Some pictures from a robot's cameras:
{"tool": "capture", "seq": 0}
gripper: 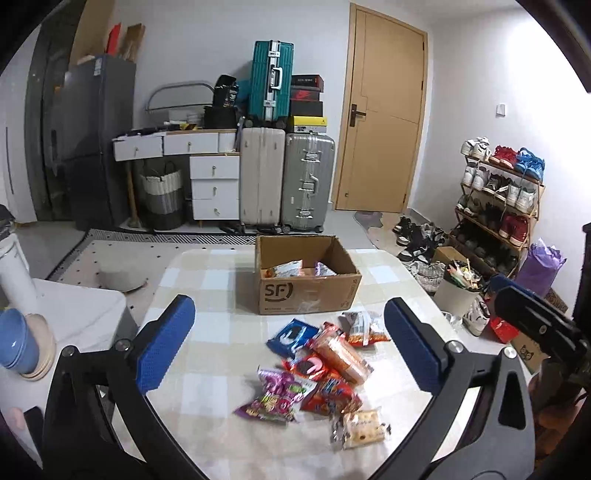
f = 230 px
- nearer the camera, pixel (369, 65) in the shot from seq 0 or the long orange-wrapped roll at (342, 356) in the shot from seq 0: The long orange-wrapped roll at (342, 356) in the shot from seq 0
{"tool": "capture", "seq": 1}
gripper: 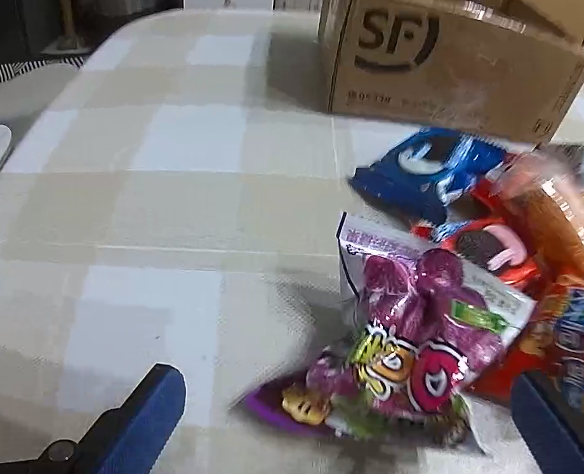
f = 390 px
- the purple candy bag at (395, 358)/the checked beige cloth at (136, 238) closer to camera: The purple candy bag
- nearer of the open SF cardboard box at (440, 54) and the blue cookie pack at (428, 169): The blue cookie pack
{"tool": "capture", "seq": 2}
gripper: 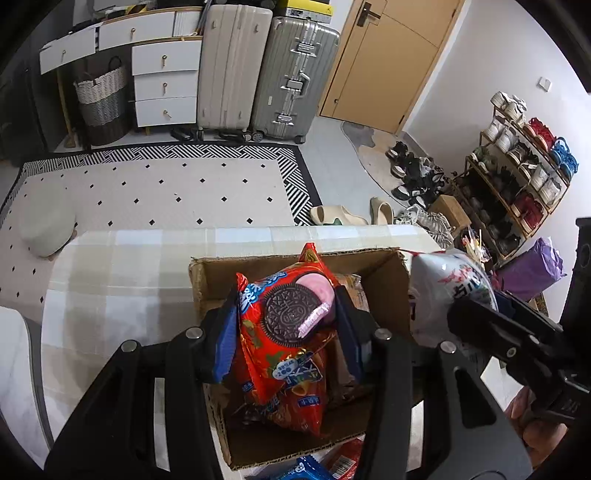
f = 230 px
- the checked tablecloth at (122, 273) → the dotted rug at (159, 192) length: 32.9 in
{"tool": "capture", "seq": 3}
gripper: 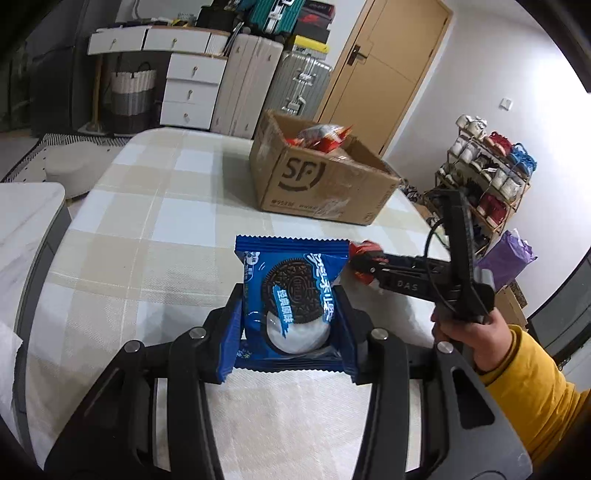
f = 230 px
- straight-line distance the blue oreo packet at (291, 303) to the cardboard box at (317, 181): 10.0 in
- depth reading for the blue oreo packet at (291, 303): 3.9 in
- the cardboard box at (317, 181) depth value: 12.8 in
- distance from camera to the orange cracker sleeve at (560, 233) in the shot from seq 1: 7.4 in
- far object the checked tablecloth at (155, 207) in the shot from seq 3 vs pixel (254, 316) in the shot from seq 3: The checked tablecloth at (155, 207) in the shot from seq 3
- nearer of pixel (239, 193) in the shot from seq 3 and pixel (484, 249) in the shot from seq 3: Pixel (239, 193) in the shot from seq 3
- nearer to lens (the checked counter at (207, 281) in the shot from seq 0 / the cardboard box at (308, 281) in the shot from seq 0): The cardboard box
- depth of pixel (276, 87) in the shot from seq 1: 13.7 in
